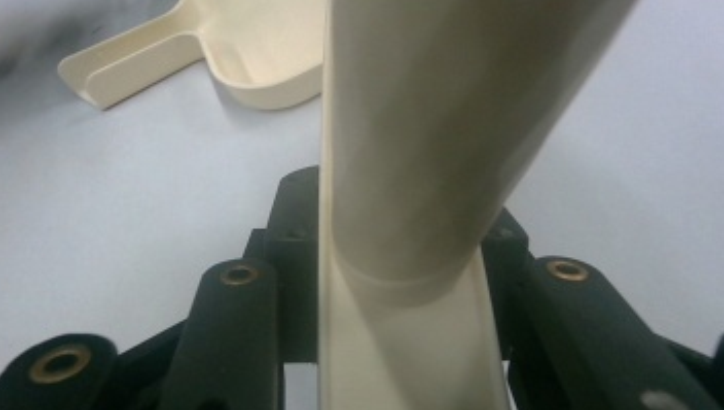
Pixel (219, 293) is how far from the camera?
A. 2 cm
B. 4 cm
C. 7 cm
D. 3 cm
C
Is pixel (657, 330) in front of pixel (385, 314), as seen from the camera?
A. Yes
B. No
B
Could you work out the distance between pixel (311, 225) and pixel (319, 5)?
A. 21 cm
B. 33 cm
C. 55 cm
A
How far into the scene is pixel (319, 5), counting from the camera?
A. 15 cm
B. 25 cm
B
